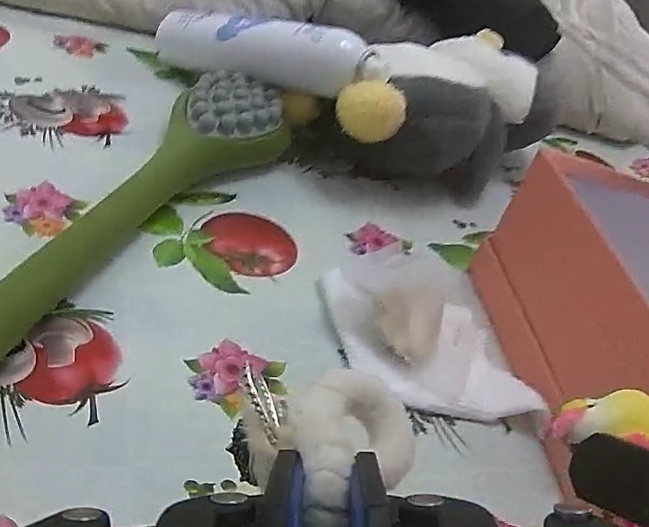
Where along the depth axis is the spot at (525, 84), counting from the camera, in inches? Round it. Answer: Around 25 inches
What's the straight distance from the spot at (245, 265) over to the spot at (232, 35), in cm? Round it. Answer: Around 23 centimeters
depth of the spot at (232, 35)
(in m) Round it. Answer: Around 0.57 meters
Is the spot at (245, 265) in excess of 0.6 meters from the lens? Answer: Nope
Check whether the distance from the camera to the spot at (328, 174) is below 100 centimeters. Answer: Yep
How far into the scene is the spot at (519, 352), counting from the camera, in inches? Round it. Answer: Around 18 inches
